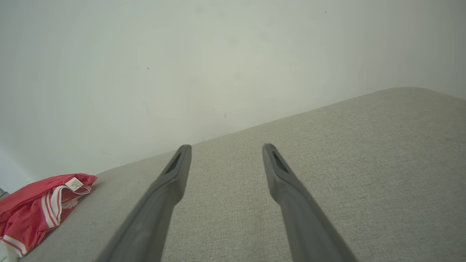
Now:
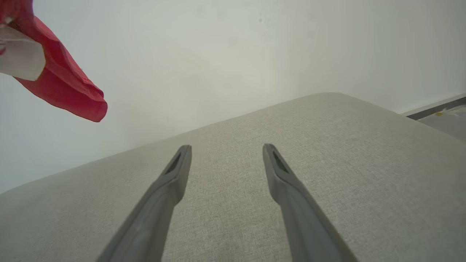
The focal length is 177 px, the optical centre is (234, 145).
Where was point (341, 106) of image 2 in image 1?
[427, 102]
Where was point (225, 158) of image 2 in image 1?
[299, 154]
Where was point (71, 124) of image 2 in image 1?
[147, 121]
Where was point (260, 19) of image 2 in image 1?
[326, 13]
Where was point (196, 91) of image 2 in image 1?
[256, 90]
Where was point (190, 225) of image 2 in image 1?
[276, 213]
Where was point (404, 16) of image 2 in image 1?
out of view
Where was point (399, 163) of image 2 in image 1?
out of view
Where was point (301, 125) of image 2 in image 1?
[381, 122]
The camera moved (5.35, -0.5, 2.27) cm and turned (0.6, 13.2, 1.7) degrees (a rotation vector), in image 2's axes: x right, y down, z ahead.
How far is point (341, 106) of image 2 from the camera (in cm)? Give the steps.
Match in image 1: (427, 102)
Lens distortion: too large to triangulate
Depth by eye: about 36.3 cm
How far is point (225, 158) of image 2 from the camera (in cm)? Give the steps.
Match in image 1: (299, 154)
Lens distortion: small
With the camera's turn undone = (299, 154) rotated by (-0.6, -13.2, -1.7) degrees = (256, 154)
Shift in x = 256 - 225 = 31 px
Pixels from centre = 256 - 234 = 22 px
Depth = (focal length * move right - pixels from centre * move ahead) / shift = (177 * 5.35 - 22 * 2.27) / 31 = (946.95 - 49.94) / 31 = 897.01 / 31 = 28.9 cm
